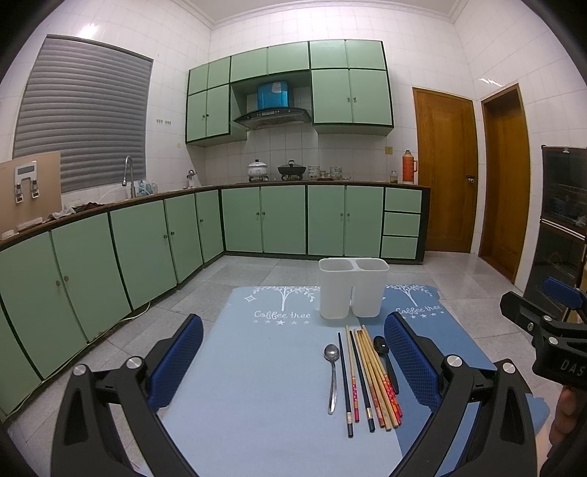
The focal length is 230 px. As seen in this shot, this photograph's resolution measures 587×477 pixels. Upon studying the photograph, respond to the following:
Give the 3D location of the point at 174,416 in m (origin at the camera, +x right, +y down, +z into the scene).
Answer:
(-0.177, 0.247, 0.229)

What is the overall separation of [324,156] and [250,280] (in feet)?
5.241

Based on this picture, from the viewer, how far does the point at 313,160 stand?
2.447m

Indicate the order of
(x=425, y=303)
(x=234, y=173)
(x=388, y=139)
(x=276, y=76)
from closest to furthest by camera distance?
(x=425, y=303), (x=276, y=76), (x=388, y=139), (x=234, y=173)

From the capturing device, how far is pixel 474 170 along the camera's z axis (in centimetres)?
198.2

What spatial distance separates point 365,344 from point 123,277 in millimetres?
1449

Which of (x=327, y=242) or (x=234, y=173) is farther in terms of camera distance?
(x=234, y=173)

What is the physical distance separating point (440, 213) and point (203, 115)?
3020 millimetres

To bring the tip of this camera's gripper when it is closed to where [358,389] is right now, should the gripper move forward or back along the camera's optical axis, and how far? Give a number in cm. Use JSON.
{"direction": "forward", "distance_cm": 16.3}

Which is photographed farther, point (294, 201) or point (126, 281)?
point (294, 201)

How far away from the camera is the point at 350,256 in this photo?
2.159 m

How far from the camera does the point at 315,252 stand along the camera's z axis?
87.87 inches

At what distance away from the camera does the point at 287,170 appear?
2.232 meters

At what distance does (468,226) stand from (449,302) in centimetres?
155.9

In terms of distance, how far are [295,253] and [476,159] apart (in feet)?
8.406

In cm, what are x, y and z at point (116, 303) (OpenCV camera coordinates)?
(-112.5, 34.6, 107.4)

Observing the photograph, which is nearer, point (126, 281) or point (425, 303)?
point (425, 303)

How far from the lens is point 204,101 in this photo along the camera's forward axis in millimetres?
2057

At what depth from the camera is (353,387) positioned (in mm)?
295

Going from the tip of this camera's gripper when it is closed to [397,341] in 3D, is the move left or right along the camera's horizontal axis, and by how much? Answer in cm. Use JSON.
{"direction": "right", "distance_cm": 5.0}

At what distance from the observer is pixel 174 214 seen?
1.589 meters

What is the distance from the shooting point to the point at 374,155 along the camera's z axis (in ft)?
7.443

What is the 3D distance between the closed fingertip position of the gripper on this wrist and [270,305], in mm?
432

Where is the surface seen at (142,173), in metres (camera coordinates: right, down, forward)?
(-1.463, -0.736, 1.735)

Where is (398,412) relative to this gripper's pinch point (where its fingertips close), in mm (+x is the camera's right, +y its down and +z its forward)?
(150, 199, 103)

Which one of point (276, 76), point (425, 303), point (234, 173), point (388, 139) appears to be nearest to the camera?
point (425, 303)

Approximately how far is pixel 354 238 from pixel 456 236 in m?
1.497
